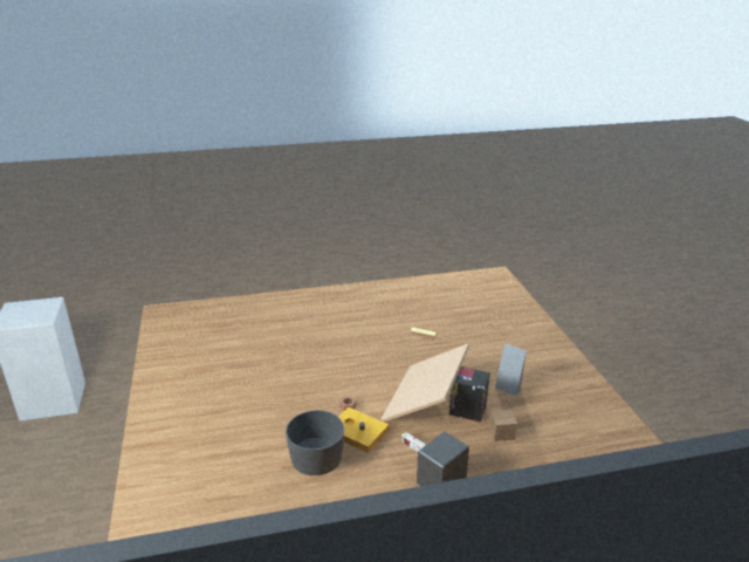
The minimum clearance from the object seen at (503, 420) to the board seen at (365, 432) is 172 mm.
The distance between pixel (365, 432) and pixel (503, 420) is 229 mm.
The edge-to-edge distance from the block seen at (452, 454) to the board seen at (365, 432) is 99 mm.
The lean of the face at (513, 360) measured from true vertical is 16 degrees.
